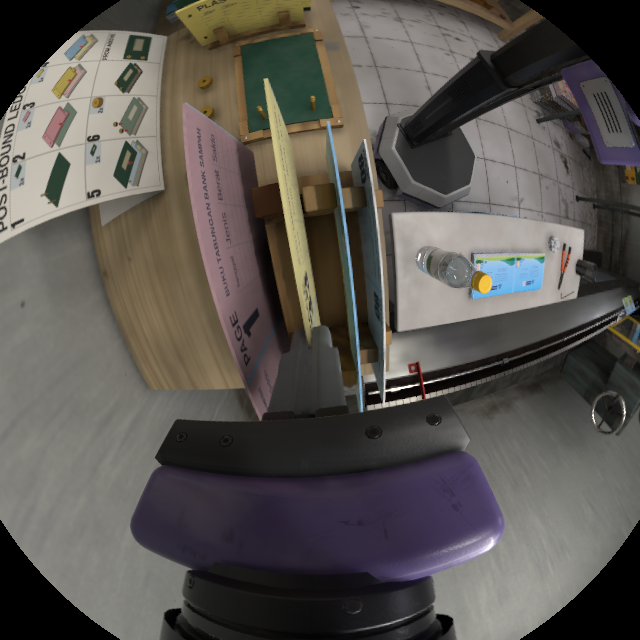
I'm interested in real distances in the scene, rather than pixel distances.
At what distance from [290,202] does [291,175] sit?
0.044 m

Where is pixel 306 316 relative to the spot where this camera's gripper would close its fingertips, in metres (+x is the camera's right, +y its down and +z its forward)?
(-0.003, -0.019, -0.032)

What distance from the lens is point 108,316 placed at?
1.169 ft

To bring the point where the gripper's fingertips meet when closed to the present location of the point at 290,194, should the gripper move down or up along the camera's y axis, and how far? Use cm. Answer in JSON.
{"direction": "up", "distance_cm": 9.0}

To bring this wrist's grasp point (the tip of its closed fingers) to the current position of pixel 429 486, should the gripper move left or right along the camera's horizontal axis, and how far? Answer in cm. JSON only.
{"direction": "right", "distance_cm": 2.8}

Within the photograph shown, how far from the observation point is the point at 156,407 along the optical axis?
46.8 centimetres

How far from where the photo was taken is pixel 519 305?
51.9 cm

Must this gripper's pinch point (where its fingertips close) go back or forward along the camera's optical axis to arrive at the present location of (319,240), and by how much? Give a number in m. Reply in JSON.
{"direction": "forward", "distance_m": 0.163}

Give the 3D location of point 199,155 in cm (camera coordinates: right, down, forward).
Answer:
(-6.1, -8.3, 8.2)

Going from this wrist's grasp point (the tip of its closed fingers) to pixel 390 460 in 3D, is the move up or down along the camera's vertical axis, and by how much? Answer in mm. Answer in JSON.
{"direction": "down", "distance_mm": 17}

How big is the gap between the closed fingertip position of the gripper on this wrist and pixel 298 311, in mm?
212

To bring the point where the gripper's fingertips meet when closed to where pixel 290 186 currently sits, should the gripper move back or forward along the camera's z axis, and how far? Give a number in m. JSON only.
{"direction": "back", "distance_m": 0.030}

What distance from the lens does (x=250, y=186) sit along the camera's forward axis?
6.14 inches

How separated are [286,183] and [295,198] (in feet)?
0.145

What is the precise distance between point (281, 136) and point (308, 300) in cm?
10.6

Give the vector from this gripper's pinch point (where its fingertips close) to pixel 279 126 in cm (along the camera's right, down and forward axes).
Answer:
(-2.0, -13.0, -5.5)

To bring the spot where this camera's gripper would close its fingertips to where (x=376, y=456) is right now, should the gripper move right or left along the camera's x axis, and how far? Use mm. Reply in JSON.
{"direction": "right", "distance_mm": 18}

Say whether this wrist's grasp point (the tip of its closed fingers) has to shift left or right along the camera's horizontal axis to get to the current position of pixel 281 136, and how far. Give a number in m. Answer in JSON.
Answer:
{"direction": "left", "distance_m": 0.019}

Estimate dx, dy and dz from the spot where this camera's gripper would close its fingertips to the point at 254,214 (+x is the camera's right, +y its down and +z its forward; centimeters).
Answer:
(-4.9, -10.2, 1.2)

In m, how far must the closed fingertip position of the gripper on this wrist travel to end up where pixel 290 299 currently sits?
0.210
